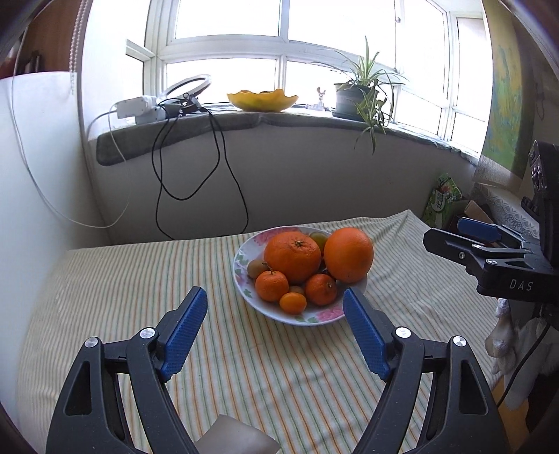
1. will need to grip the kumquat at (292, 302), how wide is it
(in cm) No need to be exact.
about 3 centimeters
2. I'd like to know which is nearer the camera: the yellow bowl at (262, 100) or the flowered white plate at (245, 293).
the flowered white plate
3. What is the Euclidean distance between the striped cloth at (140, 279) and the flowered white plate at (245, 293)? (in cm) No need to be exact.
about 17 centimeters
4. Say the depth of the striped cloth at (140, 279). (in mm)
about 268 millimeters
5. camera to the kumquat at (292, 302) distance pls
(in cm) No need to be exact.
about 22 centimeters
